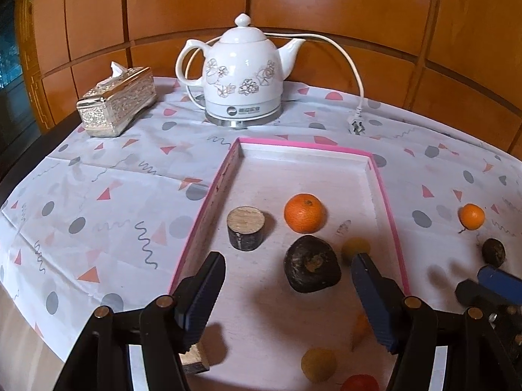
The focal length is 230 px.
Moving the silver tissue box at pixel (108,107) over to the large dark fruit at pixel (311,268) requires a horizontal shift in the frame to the right.
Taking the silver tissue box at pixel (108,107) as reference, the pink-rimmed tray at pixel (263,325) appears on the right side in the photo.
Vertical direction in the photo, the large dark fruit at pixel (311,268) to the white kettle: up.
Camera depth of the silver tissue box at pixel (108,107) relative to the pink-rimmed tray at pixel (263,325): farther.
